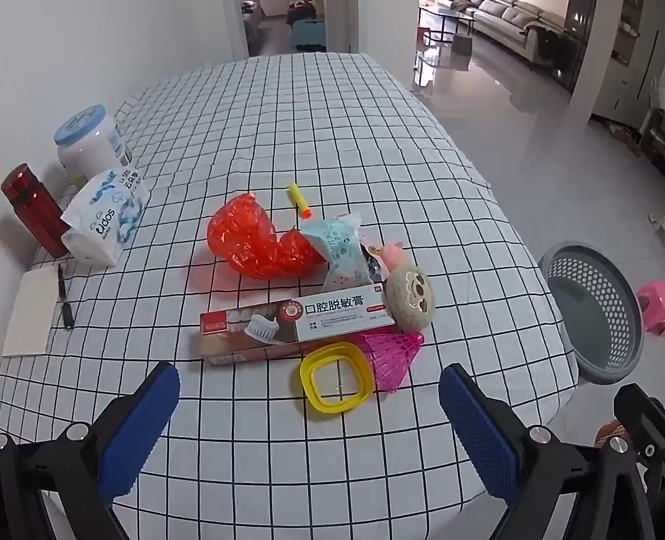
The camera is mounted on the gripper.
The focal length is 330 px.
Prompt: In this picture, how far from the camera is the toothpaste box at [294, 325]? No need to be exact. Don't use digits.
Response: Thirty-four centimetres.

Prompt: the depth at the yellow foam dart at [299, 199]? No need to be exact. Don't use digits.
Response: Forty-eight centimetres.

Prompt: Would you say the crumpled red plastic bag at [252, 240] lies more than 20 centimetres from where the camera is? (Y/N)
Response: Y.

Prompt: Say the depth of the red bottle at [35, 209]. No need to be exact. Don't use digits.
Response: Thirty-six centimetres.

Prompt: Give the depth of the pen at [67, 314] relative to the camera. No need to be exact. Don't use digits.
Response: Thirty-seven centimetres.

